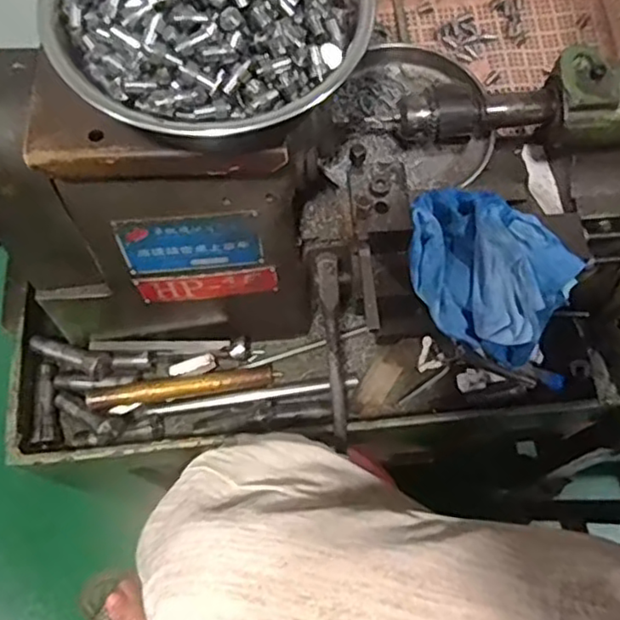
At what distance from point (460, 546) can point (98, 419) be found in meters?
0.35

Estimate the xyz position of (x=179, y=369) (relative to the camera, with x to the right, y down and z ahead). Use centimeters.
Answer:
(-12.2, 5.7, 63.3)

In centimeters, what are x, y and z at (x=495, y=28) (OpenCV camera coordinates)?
(20.9, -31.5, 72.8)

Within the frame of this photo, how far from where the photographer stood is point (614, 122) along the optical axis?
445 millimetres

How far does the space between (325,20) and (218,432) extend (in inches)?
14.04

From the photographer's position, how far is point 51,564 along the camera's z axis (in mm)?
1261

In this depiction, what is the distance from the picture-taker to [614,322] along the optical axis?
22.94 inches

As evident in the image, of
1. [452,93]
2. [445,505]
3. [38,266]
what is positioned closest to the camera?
[452,93]

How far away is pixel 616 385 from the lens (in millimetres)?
580

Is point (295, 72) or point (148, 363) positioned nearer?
point (295, 72)

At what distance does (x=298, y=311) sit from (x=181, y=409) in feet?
0.46

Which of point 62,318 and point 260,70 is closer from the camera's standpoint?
point 260,70

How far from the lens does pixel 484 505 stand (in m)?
1.22

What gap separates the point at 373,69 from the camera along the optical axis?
0.55 m

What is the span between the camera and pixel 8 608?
1.19 m

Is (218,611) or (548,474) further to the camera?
(548,474)

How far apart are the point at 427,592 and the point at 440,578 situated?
0.01 metres

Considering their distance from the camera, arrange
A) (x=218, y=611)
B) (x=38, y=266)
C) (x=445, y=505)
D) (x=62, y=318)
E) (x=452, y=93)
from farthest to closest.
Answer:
(x=445, y=505)
(x=62, y=318)
(x=38, y=266)
(x=452, y=93)
(x=218, y=611)

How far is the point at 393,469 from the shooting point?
3.969 feet

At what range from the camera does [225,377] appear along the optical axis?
23.90 inches

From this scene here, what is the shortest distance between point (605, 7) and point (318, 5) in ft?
1.71

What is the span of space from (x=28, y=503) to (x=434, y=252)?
3.876 feet

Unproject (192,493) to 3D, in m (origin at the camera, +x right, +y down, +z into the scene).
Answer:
(-0.067, 0.107, 0.388)
